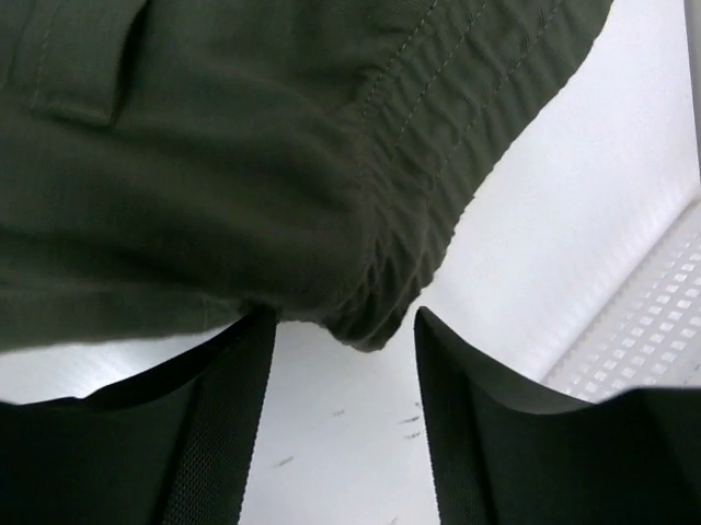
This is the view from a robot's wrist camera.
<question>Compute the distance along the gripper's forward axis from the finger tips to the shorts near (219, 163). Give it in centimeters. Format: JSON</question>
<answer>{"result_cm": 3.1}</answer>
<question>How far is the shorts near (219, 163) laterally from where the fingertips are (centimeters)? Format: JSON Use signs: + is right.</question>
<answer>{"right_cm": -4.0}</answer>
